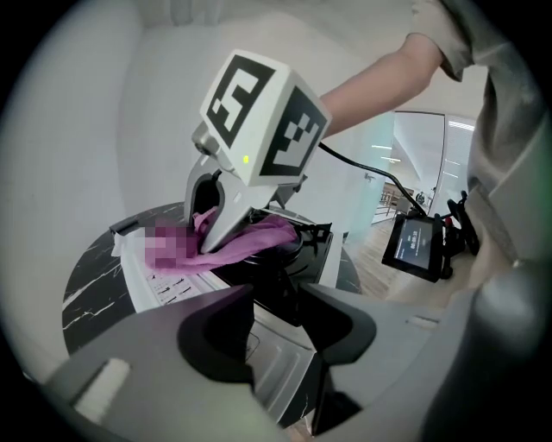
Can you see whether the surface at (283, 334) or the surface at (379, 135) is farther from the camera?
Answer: The surface at (379, 135), by depth.
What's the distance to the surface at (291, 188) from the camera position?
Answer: 5.2 in.
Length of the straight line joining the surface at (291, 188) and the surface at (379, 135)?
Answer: Best guess: 90.0 in.
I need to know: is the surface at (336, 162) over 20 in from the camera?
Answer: Yes
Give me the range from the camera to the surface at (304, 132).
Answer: Roughly 3.6 in.
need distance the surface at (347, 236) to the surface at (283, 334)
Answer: That's roughly 86.2 in.
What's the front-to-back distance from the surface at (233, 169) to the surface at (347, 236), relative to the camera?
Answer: 72.2 in farther.
